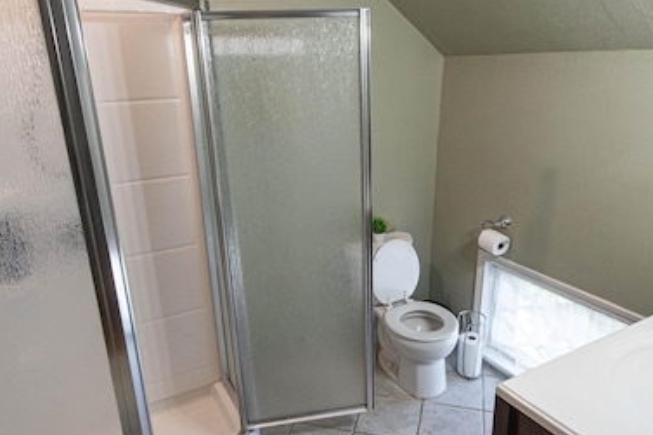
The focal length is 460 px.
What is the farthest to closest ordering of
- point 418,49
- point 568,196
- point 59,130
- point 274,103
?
point 418,49 → point 568,196 → point 274,103 → point 59,130

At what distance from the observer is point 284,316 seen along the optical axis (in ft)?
6.61

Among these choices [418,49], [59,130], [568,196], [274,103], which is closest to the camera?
[59,130]

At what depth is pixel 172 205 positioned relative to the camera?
212cm

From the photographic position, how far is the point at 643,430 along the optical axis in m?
1.02

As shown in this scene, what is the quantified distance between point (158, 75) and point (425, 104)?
4.82 ft

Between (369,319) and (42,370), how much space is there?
4.22ft

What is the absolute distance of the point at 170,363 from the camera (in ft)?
7.51

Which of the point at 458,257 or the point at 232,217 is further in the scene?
the point at 458,257

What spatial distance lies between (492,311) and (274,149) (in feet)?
5.48

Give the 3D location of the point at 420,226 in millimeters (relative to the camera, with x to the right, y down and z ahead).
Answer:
(587, 58, 2883)

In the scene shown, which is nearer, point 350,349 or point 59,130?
point 59,130

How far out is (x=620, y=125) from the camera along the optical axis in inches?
73.6

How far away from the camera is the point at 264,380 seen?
81.7 inches

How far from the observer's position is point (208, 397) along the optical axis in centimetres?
235

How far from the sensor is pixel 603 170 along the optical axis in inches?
77.0

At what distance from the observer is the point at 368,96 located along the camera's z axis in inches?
70.5

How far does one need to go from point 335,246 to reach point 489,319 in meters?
1.26

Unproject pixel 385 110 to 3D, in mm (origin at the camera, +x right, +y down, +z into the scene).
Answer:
(324, -586, 2542)

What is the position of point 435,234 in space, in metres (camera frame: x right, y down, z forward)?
(0.70, 0.11, 2.93)

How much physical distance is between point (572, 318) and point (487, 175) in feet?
2.73

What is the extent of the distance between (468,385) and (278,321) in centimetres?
124

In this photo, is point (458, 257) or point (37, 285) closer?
point (37, 285)
